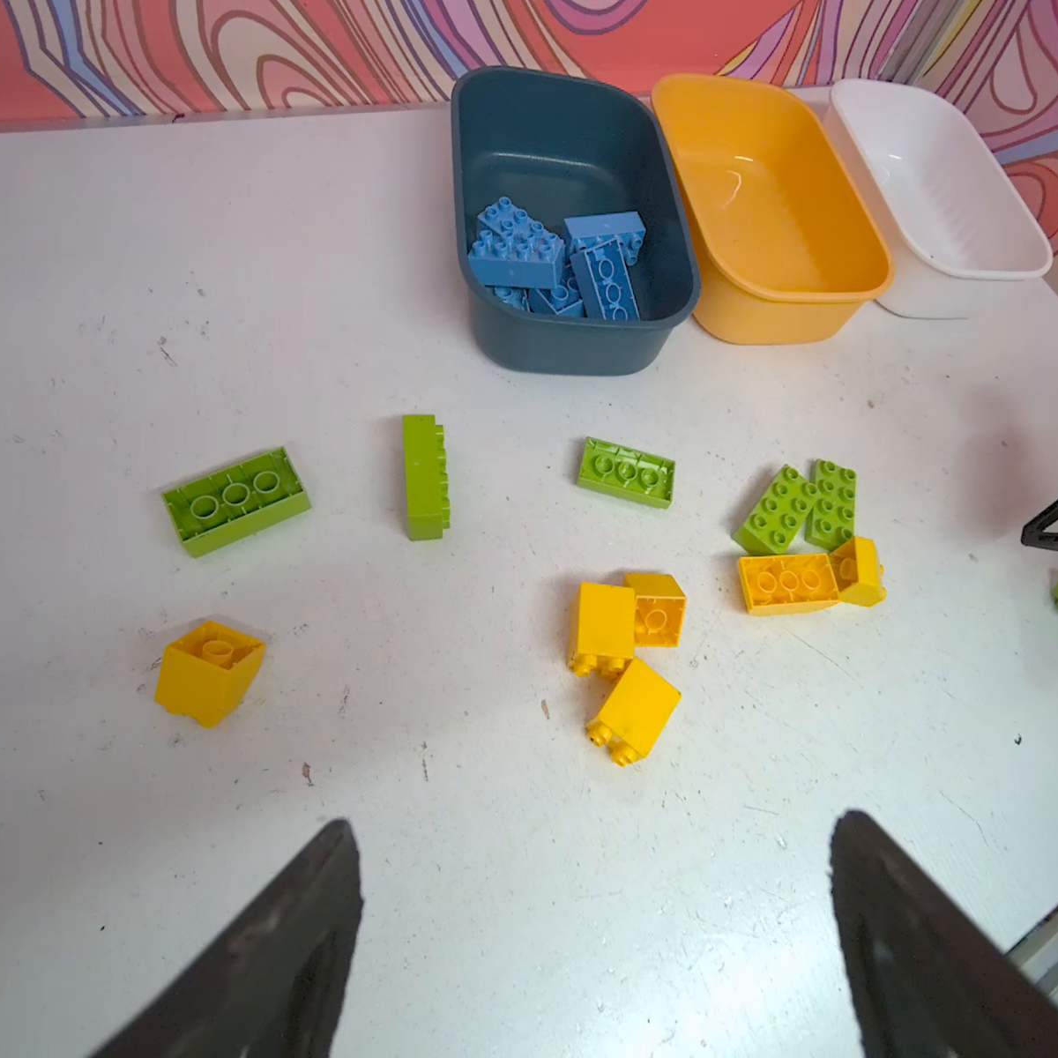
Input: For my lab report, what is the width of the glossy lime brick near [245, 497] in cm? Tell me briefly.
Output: Close to 4.0 cm.
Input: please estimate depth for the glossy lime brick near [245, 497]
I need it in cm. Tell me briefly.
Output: About 32.3 cm.
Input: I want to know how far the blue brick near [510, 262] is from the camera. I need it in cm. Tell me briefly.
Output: About 41.4 cm from the camera.
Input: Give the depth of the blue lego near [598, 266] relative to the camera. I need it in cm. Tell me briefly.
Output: I'd say 41.8 cm.
